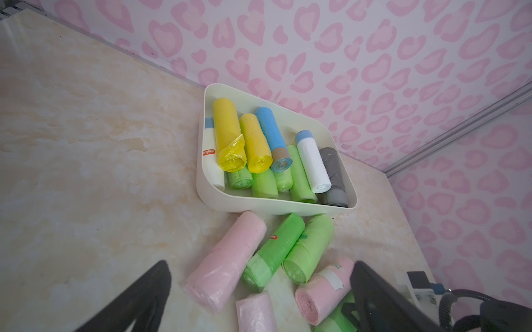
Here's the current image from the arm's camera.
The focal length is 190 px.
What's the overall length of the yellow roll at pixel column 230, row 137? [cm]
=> 13.8
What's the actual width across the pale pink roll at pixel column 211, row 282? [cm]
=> 5.2
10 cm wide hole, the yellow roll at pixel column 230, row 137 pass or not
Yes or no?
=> Yes
